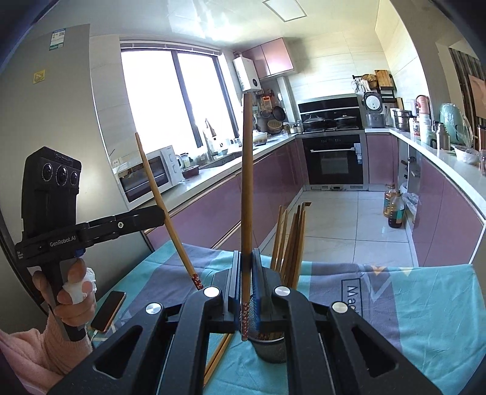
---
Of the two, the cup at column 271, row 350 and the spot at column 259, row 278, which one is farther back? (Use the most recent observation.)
the cup at column 271, row 350
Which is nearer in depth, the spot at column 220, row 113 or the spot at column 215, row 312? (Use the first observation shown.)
the spot at column 215, row 312
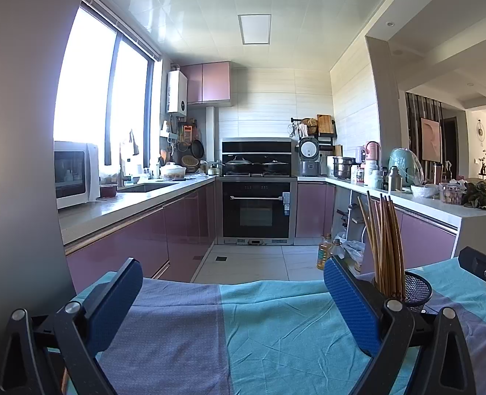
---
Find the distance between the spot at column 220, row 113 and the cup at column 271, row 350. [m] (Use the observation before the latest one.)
around 2.413 m
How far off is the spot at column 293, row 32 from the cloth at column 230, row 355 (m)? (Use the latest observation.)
around 2.470 m
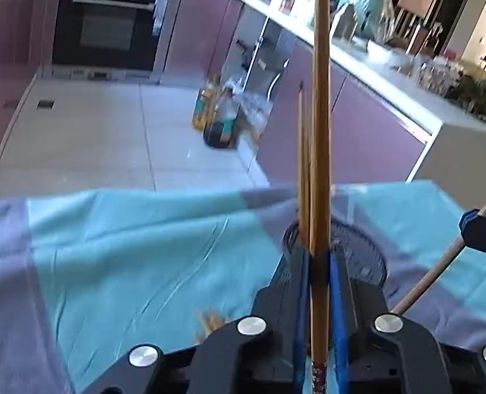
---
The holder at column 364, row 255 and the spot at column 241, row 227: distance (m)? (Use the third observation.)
around 0.149 m
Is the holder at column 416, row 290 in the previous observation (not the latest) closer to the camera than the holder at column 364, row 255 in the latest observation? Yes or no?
yes
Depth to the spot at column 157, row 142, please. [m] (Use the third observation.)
around 1.823 m
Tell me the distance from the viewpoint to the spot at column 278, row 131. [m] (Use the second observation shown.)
around 2.871 m
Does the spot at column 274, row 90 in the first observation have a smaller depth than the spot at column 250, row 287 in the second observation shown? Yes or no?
no
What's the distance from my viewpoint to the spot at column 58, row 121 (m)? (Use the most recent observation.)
around 1.716 m
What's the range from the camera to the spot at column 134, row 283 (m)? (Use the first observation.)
around 0.455 m
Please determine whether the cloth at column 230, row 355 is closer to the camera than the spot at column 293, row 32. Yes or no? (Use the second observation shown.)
yes
